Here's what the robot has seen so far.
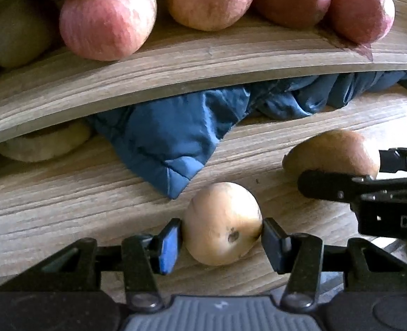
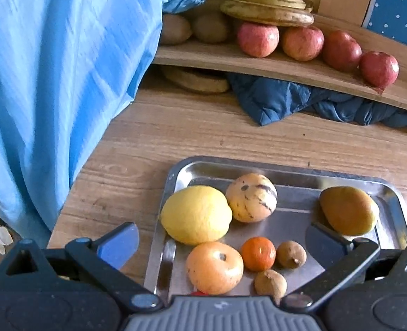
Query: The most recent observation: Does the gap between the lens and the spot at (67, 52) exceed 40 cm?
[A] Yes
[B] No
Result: B
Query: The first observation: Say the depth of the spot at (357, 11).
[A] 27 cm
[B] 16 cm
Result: B
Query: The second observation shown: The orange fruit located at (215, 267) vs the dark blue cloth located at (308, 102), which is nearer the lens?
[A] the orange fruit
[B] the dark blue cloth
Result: A
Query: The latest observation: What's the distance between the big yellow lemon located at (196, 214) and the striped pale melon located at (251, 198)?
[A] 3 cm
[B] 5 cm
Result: B
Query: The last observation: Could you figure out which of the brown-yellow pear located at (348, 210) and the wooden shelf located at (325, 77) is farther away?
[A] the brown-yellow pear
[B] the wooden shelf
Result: B
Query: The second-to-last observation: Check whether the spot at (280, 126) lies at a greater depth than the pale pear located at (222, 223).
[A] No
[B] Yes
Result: B
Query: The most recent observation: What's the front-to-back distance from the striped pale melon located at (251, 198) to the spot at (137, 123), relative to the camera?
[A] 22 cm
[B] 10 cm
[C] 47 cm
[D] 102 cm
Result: B
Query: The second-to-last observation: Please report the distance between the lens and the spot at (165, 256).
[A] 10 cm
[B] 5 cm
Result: A
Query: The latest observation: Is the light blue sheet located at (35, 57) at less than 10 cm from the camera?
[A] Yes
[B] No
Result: B
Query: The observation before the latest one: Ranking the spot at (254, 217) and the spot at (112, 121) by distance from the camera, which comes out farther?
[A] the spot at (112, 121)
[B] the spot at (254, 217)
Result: A
